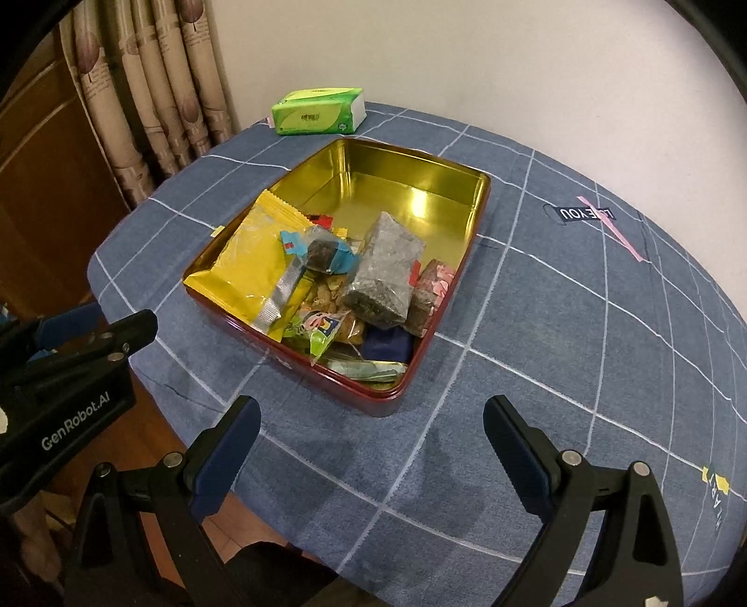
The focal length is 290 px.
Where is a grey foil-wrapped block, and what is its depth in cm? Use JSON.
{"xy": [377, 289], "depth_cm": 15.2}
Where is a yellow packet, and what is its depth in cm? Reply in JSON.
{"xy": [242, 279], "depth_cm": 15.8}
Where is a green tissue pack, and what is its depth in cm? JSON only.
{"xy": [312, 110], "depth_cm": 34.8}
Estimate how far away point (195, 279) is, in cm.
14.5
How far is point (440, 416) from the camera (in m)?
0.177
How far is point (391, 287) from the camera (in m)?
0.155
